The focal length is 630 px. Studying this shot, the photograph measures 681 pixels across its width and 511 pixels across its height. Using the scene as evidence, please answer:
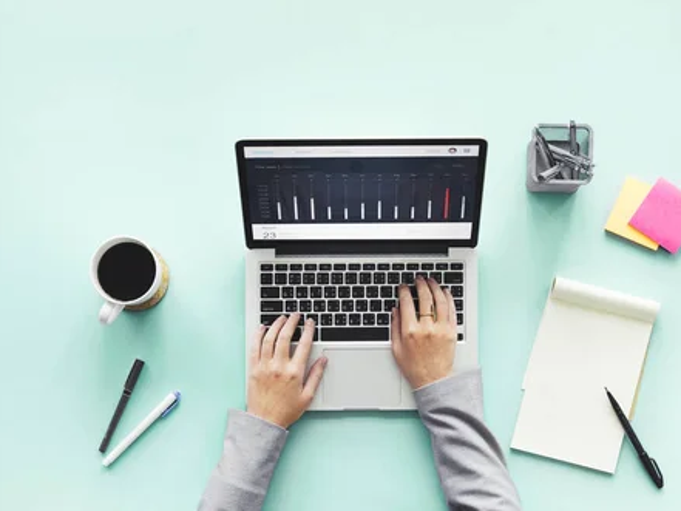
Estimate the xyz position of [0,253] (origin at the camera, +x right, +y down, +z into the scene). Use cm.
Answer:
(-55, 0, 106)

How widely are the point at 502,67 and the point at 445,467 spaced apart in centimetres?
65

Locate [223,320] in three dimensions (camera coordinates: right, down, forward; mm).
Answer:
(-187, 104, 1016)

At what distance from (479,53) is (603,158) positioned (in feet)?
0.88

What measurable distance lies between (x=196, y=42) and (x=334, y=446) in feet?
2.28

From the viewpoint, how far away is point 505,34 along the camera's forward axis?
102cm

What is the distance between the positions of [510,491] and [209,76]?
2.65 ft

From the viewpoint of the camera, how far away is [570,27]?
1017 mm

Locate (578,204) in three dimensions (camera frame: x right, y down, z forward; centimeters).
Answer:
(39, -8, 100)

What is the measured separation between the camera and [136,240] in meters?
0.93

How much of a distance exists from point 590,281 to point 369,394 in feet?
1.31

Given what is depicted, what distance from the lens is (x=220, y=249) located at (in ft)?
3.38

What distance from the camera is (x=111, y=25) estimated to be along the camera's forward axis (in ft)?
3.49

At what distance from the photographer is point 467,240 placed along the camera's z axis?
94cm

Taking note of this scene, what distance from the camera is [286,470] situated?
3.23 feet

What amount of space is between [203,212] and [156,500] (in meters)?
0.46

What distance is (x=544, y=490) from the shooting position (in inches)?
37.7

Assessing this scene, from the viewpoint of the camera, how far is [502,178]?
101 centimetres
